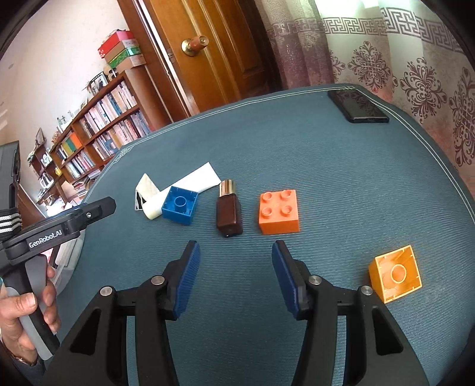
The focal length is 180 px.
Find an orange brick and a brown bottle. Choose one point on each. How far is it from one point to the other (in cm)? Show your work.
Orange brick: pixel (278, 211), depth ≈ 14.3 cm
Brown bottle: pixel (229, 209), depth ≈ 16.3 cm
Gap across the image ≈ 4.0 cm
Depth gap = 16.3 − 14.3 = 2.0 cm
Distance = √(gap across the image² + depth gap²) = √(4.0² + 2.0²) = 4.5 cm
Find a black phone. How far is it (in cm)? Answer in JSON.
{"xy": [358, 107], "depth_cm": 23.6}
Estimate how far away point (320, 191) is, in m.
0.163
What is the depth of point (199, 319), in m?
0.119
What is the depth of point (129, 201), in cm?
27.2
